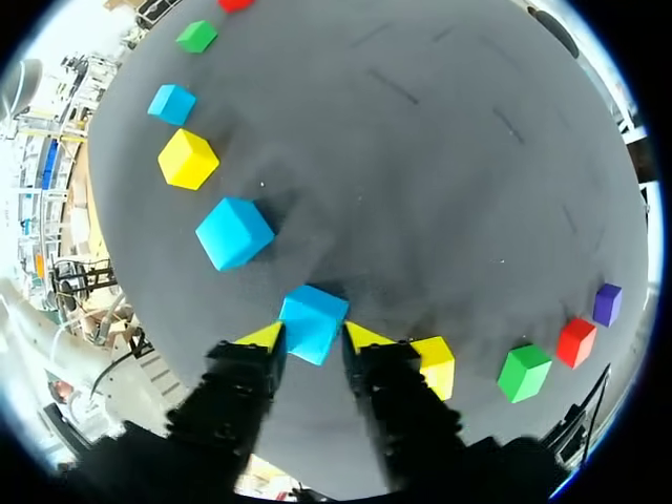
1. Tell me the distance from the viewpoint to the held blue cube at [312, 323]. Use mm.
105 mm or so.
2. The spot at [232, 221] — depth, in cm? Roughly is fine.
11 cm from the camera.
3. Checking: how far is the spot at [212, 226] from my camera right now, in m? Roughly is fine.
Somewhere near 0.11 m.
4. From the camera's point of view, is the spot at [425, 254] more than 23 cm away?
no
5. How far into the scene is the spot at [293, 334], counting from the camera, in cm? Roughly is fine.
Its depth is about 11 cm.
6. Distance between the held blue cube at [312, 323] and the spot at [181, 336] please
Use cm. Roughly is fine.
Approximately 15 cm.
